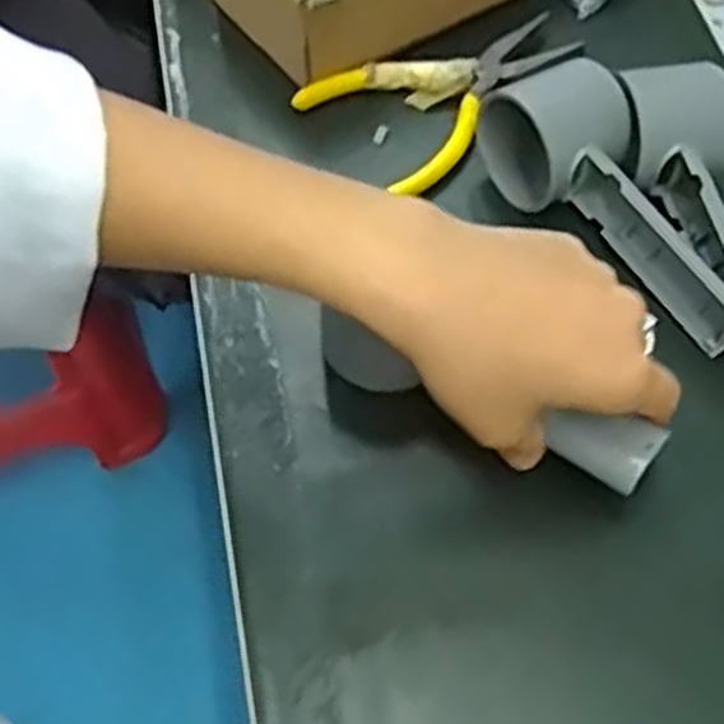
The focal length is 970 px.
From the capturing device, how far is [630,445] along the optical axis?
0.360 m

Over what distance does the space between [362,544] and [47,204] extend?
0.188 metres

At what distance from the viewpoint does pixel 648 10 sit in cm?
56.8

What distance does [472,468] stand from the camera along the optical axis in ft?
1.344

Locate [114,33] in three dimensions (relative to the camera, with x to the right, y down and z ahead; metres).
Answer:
(-0.180, -0.239, 0.763)

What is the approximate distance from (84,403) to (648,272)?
0.924m

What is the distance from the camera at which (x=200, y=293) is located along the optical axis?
1.475 feet

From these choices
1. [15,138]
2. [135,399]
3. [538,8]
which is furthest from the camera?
[135,399]

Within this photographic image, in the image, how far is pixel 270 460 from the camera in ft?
1.321

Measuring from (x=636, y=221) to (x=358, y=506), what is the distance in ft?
0.622

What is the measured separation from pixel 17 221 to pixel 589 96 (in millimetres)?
267

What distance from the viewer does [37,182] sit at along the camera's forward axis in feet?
0.932

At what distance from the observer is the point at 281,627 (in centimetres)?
39.0

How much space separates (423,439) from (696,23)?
0.320 m

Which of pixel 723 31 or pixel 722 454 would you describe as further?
pixel 723 31

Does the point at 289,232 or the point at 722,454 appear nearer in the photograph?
the point at 289,232

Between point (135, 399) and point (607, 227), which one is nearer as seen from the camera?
point (607, 227)

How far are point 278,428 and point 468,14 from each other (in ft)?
0.907

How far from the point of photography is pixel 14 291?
297mm

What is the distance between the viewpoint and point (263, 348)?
433mm

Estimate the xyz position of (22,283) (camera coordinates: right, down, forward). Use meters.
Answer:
(-0.098, -0.022, 0.297)

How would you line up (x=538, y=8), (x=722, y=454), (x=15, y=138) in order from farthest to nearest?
(x=538, y=8) > (x=722, y=454) > (x=15, y=138)

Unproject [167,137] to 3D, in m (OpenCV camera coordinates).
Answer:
(-0.056, -0.065, 0.299)
